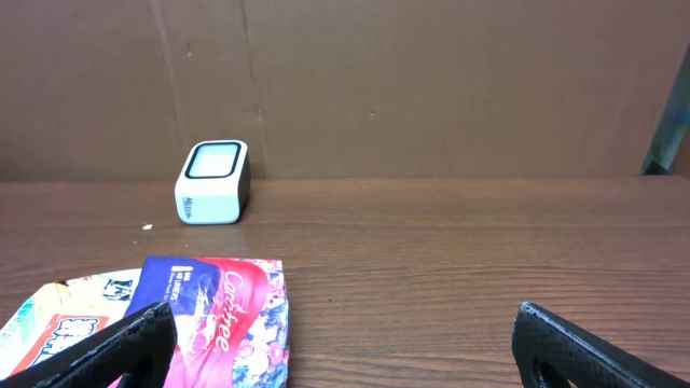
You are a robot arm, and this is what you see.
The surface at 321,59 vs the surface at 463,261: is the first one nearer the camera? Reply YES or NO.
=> NO
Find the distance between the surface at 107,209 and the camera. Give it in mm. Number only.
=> 561
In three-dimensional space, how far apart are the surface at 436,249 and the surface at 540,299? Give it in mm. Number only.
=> 124
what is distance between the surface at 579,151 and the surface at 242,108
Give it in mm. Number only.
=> 593
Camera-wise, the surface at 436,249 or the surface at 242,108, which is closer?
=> surface at 436,249
